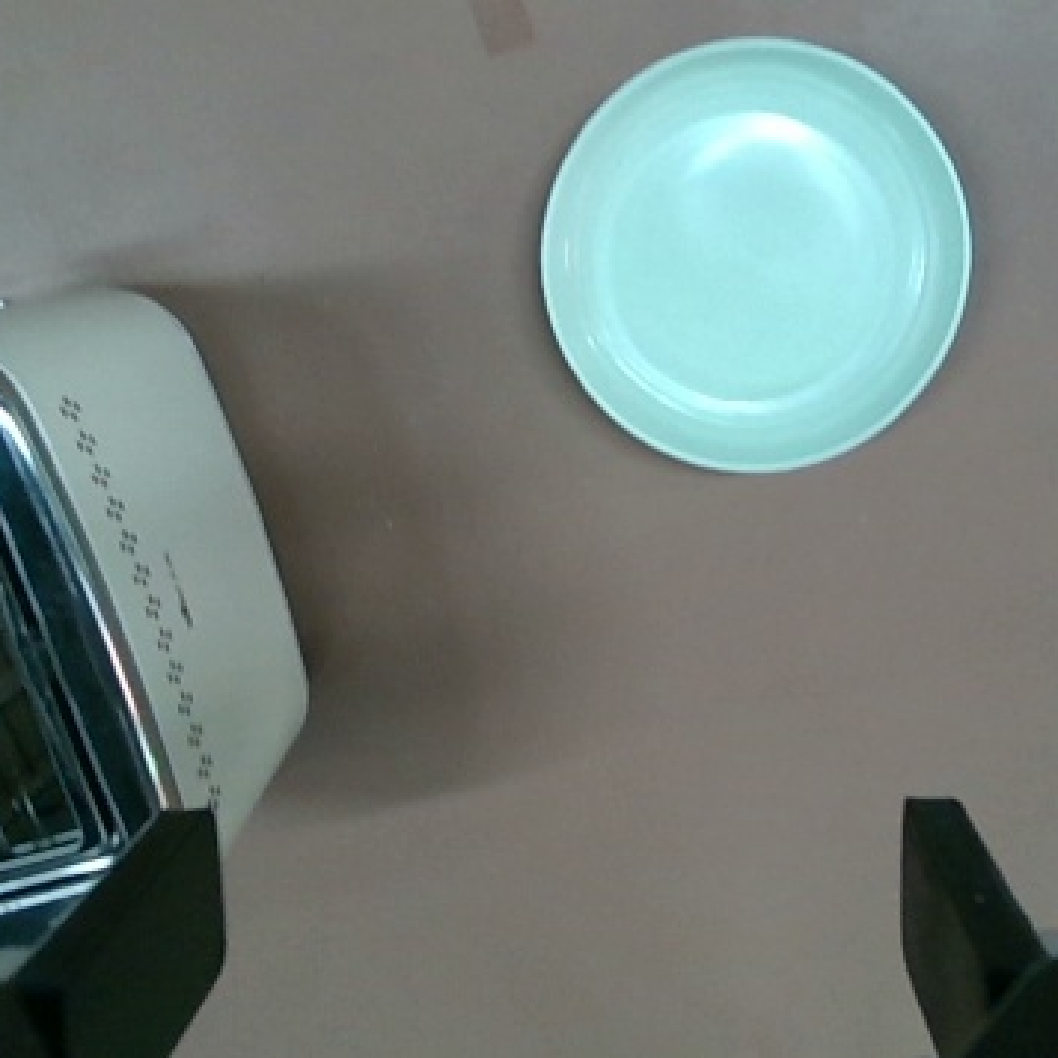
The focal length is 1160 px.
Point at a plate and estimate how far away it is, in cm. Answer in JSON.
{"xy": [756, 239], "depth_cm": 54.8}
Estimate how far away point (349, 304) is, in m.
0.556
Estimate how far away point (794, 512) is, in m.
0.577
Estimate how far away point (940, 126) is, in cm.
54.8
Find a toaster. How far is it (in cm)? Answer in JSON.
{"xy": [16, 482], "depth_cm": 38.4}
